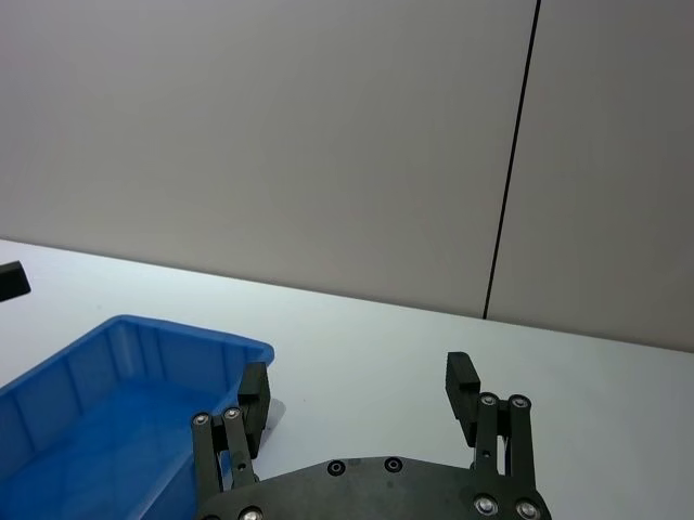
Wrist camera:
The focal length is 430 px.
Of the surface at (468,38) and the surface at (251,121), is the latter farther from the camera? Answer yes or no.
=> yes
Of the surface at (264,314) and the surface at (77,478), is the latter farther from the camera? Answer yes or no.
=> no
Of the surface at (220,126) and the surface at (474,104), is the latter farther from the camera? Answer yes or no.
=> no
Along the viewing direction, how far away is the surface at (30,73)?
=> 65 cm
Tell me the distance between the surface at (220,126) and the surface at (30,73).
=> 33 cm
